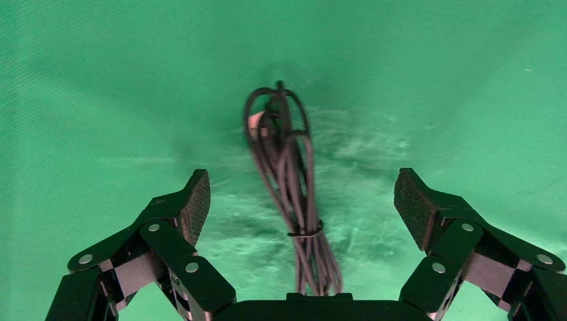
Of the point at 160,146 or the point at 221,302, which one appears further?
the point at 160,146

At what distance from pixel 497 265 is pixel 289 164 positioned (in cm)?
8.8

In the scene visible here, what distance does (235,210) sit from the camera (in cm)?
16.0

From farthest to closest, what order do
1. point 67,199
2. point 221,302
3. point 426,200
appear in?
point 67,199
point 426,200
point 221,302

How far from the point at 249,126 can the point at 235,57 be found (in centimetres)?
3.2

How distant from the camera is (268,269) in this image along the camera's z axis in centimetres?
17.5

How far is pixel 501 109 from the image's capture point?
15.1 centimetres

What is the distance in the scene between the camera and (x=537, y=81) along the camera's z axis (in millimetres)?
148

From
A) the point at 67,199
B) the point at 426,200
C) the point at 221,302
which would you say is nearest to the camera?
the point at 221,302

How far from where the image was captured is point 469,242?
9.0 cm

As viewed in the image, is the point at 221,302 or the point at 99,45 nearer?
the point at 221,302

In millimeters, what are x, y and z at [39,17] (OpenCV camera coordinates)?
(-104, -62, 122)

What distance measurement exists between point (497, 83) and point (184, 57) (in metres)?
0.154

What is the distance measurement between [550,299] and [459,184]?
9.6 cm

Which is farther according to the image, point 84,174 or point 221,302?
point 84,174

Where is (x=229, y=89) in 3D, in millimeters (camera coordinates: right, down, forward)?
(-26, -35, 137)

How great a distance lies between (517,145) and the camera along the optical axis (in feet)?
0.521

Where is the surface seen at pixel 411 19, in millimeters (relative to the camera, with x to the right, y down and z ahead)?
(58, -66, 132)

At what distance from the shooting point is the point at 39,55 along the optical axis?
12.7 cm

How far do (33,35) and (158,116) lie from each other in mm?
59

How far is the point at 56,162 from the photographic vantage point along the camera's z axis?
145 mm

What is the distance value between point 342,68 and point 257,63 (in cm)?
4.0

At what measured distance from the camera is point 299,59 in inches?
5.30
